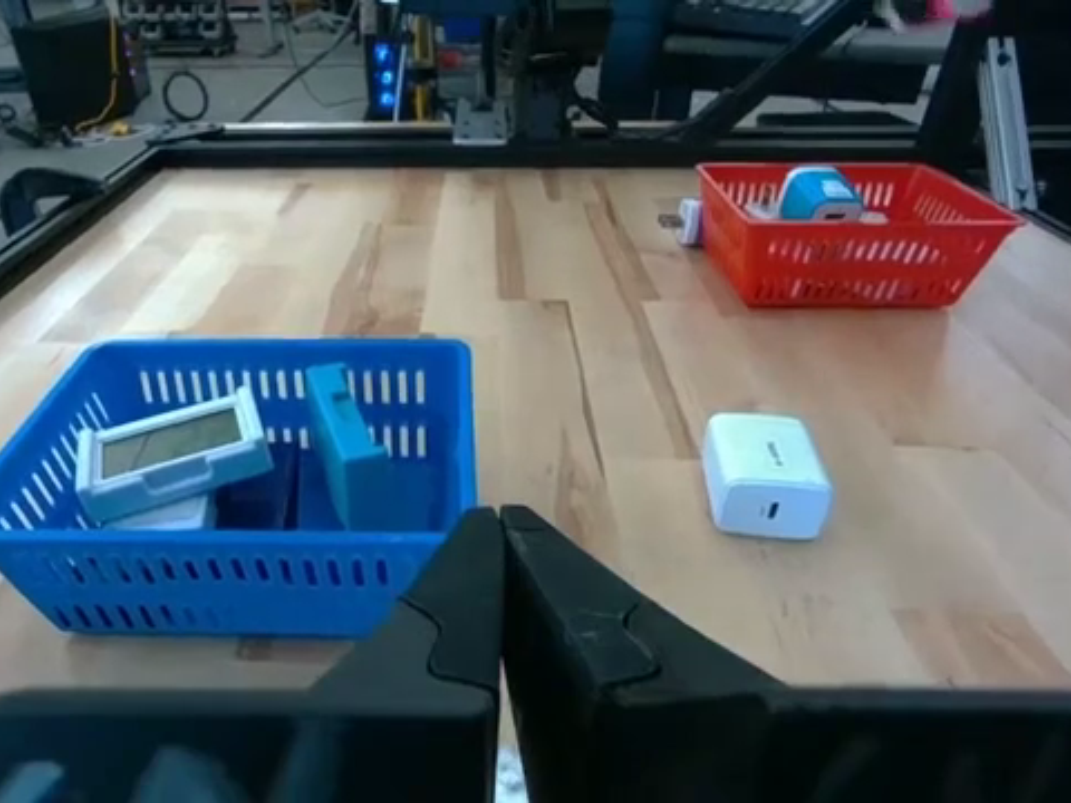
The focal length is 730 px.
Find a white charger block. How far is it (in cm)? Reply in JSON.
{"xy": [766, 478], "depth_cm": 26.4}
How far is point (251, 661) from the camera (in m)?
0.235
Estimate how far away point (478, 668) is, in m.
0.060
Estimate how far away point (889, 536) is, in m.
0.276
